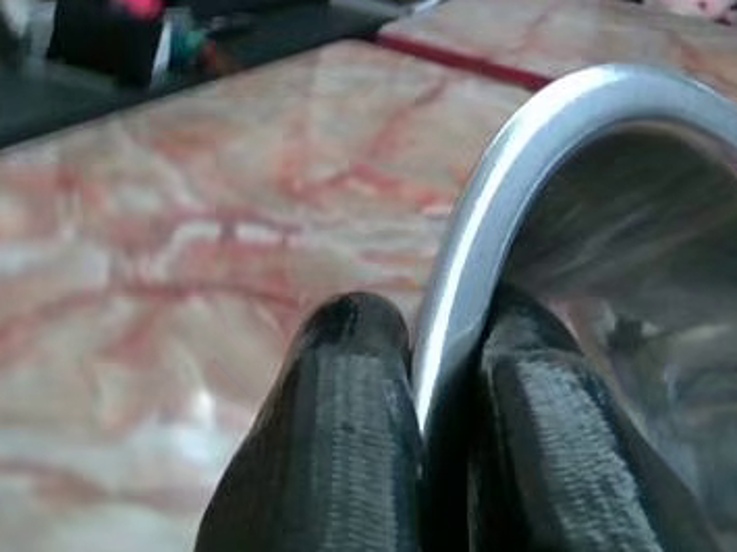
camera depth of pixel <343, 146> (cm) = 64.0
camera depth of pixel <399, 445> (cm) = 6.5
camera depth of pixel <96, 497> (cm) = 28.8
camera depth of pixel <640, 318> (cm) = 15.9
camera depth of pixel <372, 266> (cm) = 47.4
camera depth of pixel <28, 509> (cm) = 27.8
